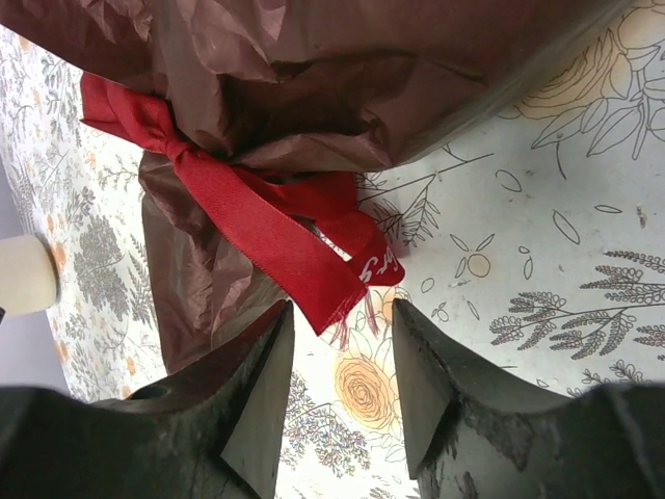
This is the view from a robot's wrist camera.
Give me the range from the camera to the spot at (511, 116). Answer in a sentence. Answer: The distance from the camera to the spot at (511, 116) is 5.9 inches.
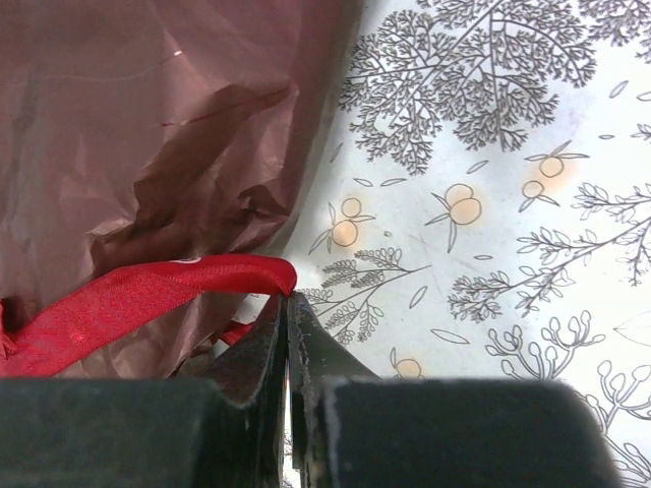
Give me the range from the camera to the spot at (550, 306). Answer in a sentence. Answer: The distance from the camera to the spot at (550, 306) is 6.1 inches.
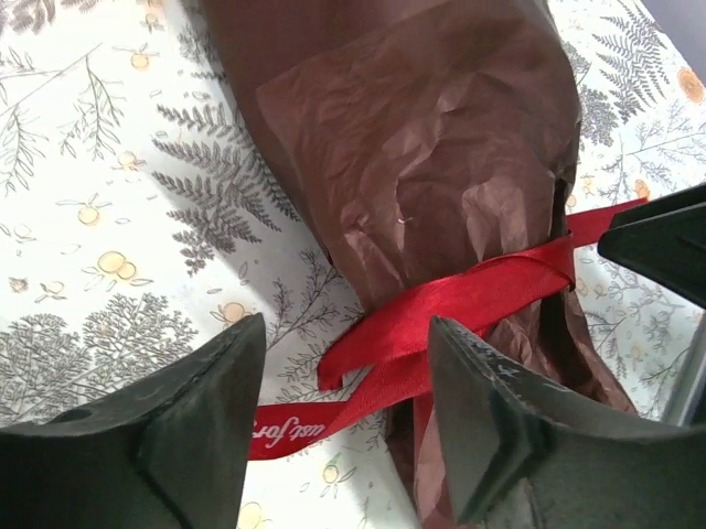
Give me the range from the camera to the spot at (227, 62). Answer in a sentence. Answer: The distance from the camera to the spot at (227, 62) is 9.8 inches.
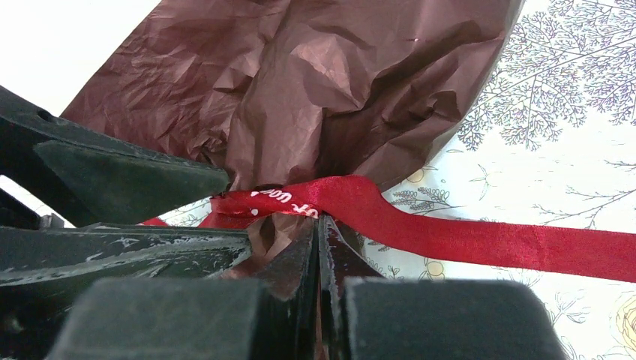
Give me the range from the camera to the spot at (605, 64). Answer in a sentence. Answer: The distance from the camera to the spot at (605, 64) is 7.3 inches.
